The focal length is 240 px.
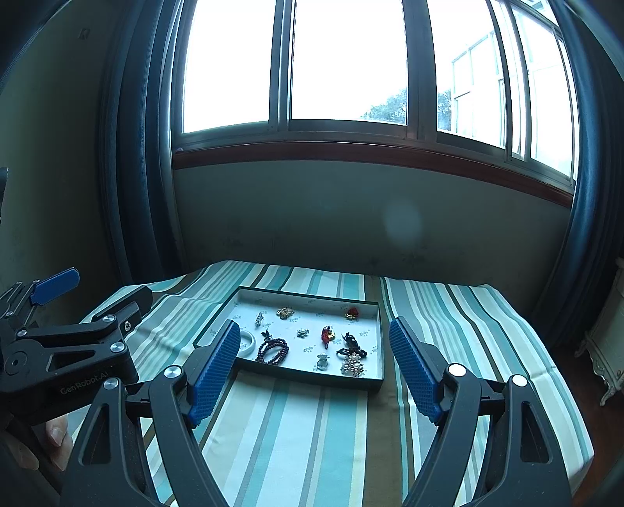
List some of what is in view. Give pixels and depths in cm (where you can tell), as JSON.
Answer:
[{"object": "dark beaded bracelet", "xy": [273, 351]}, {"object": "red pendant", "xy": [328, 336], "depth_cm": 44.7}, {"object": "wide window", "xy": [343, 62]}, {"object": "striped cloth", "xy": [296, 425], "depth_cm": 28.0}, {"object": "shallow tray", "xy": [376, 343]}, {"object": "clear crystal charm", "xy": [322, 362]}]

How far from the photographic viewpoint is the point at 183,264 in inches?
40.31

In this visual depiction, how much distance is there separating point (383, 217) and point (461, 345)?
573mm

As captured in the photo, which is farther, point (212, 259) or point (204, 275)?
point (212, 259)

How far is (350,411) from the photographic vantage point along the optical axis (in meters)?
0.302

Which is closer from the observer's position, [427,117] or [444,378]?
[444,378]

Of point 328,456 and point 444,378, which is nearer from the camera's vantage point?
point 444,378

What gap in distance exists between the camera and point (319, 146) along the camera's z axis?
2.574ft

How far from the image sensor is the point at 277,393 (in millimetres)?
331

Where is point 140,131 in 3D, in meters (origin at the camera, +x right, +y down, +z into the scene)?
(-0.668, -0.496, 0.625)

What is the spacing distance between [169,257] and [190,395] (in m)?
1.092

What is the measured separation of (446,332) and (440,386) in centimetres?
46.4

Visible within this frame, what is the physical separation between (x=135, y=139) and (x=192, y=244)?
0.573 m

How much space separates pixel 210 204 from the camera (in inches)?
37.16

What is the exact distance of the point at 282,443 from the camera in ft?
0.825

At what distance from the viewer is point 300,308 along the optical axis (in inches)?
21.02

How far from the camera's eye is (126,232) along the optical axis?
75.2 centimetres

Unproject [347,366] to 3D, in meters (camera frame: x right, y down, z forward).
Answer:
(0.056, 0.178, 0.375)
